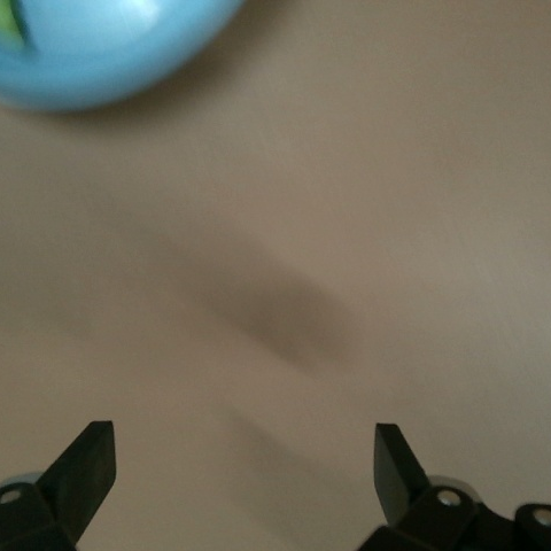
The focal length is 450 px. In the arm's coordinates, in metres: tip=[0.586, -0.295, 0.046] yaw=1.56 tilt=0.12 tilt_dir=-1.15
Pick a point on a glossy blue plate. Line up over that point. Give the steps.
Glossy blue plate: at (88, 52)
Going straight down, the gripper lands at: (262, 394)
Gap right in the image ≈ -0.070 m
Gap up in the image ≈ 0.156 m
Image right, in the arm's axes = (cos(yaw), sin(yaw)) = (cos(1.56), sin(1.56)) = (0.011, 1.000)
Image up, in the arm's axes = (-sin(yaw), cos(yaw)) = (-1.000, 0.011)
Move = gap right × image right + gap up × image up = -0.070 × (0.011, 1.000) + 0.156 × (-1.000, 0.011) = (-0.157, -0.068) m
Goal = tip + move = (0.586, -0.295) + (-0.157, -0.068) = (0.429, -0.363) m
Distance to move = √((-0.157)² + (-0.068)²) = 0.171 m
Lined up before moving (within 0.02 m)? 0.171 ≥ 0.02, so no
